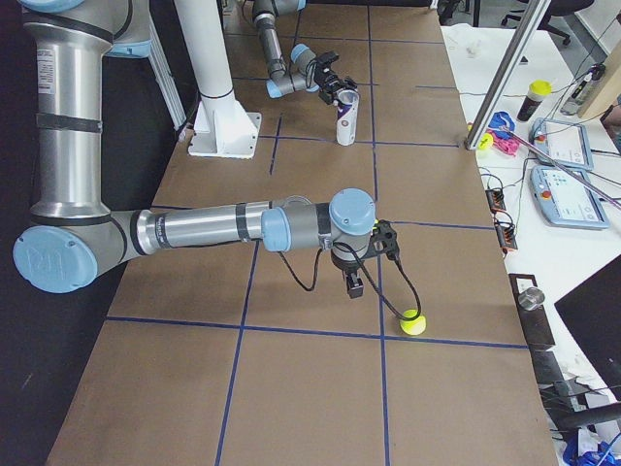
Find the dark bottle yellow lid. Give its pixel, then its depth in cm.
(538, 88), 156.0 cm
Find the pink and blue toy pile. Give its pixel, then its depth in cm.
(505, 137), 160.5 cm
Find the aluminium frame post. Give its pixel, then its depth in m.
(531, 26), 1.038 m
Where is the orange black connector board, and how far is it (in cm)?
(505, 227), 129.9 cm
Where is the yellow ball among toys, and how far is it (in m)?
(485, 142), 1.547 m
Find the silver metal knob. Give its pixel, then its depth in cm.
(530, 299), 107.9 cm
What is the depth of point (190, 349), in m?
0.985
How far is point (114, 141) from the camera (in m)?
1.154
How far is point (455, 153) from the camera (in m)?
1.425
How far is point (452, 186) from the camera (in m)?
1.327
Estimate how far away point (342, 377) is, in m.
0.946
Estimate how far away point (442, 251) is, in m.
1.168
